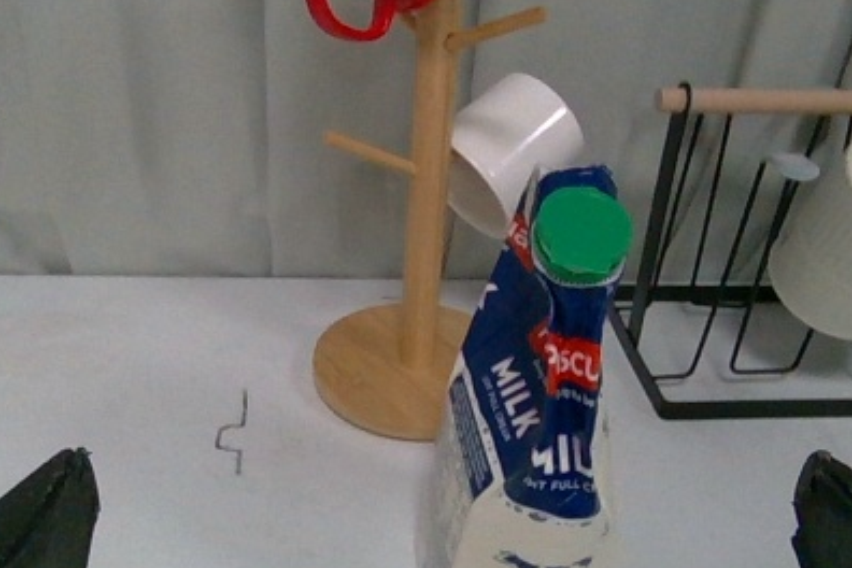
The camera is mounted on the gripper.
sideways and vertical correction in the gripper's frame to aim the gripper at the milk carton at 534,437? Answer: right by 56 millimetres and down by 129 millimetres
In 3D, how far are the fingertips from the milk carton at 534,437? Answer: 209 millimetres
